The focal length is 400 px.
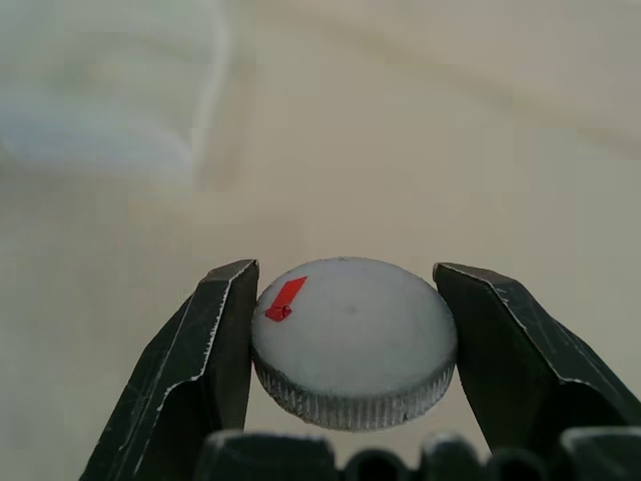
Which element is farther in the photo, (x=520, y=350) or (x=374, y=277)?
(x=374, y=277)

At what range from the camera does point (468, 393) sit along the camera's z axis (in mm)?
82

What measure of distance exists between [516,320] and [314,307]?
0.129 feet

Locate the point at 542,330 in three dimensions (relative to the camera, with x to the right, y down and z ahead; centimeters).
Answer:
(3.7, 1.5, 6.4)

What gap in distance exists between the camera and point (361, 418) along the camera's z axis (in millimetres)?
70

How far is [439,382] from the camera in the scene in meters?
0.07

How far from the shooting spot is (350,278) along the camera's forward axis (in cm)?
9.4

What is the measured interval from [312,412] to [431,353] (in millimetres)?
26

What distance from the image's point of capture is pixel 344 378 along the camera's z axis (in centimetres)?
7.1

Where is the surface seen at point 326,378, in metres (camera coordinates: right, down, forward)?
(0.002, 0.025, 0.072)

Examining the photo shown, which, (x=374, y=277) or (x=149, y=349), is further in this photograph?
(x=374, y=277)

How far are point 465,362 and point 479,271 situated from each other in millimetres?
20

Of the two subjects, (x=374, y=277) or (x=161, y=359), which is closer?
(x=161, y=359)

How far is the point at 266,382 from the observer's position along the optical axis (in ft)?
0.26

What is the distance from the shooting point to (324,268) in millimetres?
97

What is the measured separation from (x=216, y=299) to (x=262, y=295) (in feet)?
0.07

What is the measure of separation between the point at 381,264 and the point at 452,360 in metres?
0.03

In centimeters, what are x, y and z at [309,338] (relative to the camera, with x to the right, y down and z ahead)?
(-0.1, 2.0, 7.9)

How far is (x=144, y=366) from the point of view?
0.204ft

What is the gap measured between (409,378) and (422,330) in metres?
0.01

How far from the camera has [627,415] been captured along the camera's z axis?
0.184ft
